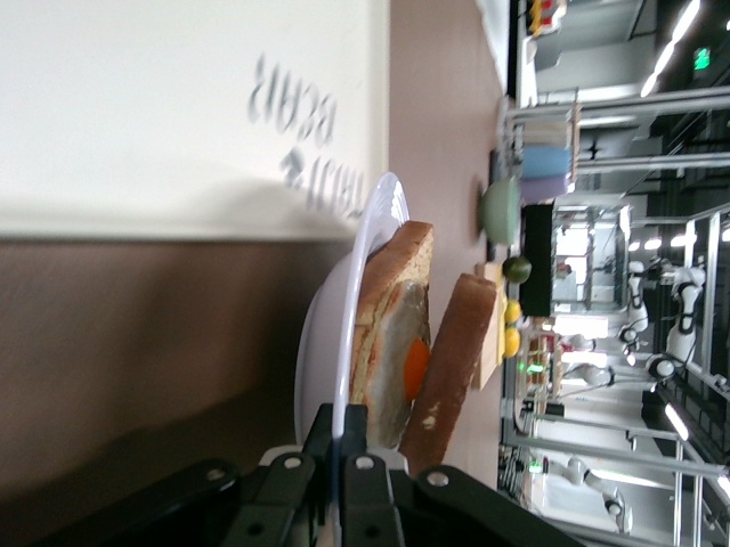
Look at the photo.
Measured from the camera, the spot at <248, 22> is 194mm away.
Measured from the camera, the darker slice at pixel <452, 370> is 174mm away.
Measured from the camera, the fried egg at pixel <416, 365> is 192mm away.
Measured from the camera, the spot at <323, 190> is 262mm away.
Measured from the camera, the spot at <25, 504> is 118mm away.
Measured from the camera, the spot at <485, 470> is 1028mm away.
